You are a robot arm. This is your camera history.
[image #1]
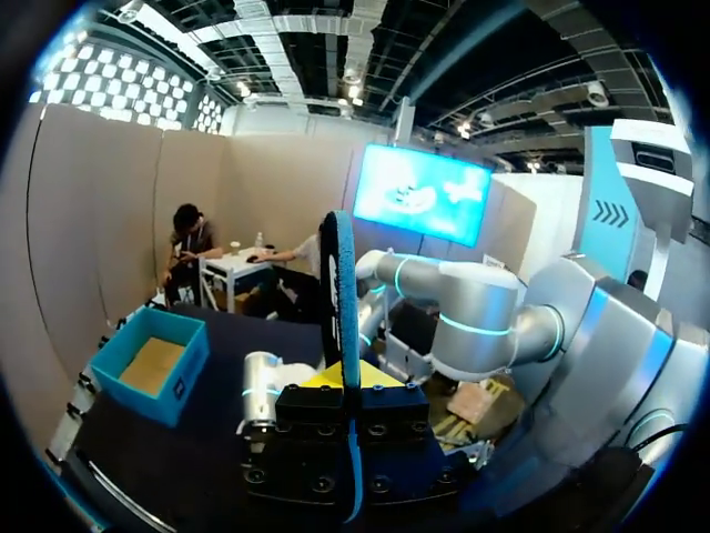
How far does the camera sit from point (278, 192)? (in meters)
2.13
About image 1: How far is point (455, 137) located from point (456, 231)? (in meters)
7.06
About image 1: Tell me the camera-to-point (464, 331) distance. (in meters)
0.30
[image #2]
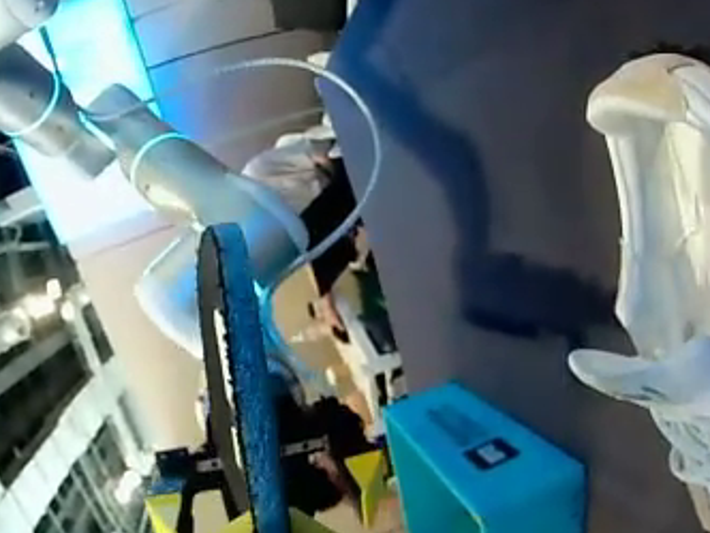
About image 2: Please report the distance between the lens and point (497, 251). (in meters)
0.53
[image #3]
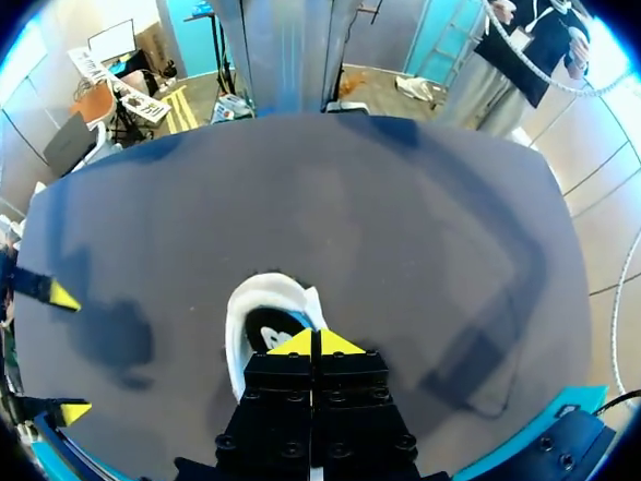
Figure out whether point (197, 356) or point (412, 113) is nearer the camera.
point (197, 356)
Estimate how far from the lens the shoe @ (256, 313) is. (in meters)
0.14
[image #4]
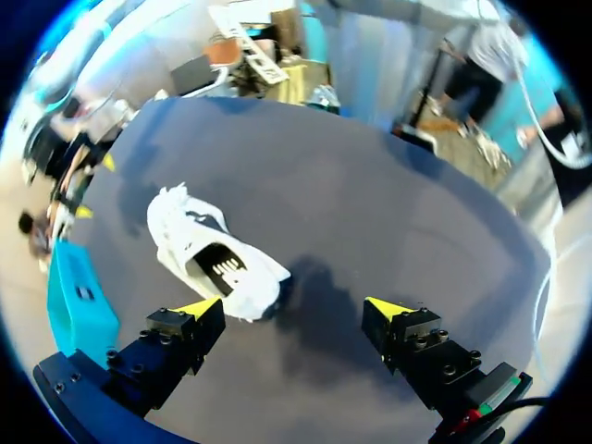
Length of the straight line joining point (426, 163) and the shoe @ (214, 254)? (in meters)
0.40
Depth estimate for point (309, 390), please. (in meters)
0.21
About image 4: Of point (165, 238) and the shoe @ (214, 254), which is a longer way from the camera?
shoe @ (214, 254)
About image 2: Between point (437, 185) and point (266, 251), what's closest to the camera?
point (266, 251)
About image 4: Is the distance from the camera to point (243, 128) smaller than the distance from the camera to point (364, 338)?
no
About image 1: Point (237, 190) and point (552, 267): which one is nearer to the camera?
point (552, 267)
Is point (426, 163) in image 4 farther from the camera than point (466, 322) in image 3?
yes
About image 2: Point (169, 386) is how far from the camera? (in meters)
2.34
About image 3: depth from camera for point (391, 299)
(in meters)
0.26
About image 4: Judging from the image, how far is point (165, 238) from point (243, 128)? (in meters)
0.29
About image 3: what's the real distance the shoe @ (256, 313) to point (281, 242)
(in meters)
0.14
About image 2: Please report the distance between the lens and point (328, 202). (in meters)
1.54
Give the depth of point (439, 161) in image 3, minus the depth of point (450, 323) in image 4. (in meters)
0.14
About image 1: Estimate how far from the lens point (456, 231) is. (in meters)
1.71
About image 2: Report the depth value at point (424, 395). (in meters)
0.74
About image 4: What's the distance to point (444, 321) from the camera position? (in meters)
0.21
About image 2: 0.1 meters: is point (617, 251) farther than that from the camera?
yes
